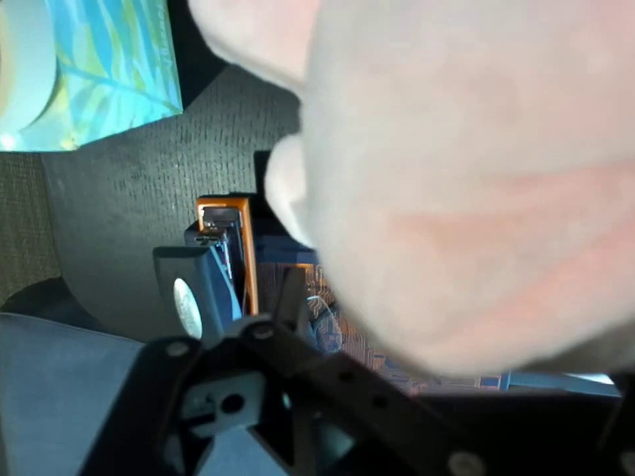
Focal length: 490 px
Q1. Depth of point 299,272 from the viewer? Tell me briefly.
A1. The distance between the lens and point 299,272 is 0.149m.

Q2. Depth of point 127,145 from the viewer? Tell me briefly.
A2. The distance between the lens and point 127,145 is 0.383m.

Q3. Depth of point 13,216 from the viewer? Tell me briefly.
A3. The distance between the lens and point 13,216 is 1.280m.

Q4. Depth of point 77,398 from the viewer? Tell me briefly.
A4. The distance between the lens and point 77,398 is 0.881m.

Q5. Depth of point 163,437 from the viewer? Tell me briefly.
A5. The distance between the lens and point 163,437 is 0.084m.

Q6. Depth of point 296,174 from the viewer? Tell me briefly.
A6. The distance between the lens and point 296,174 is 0.139m.

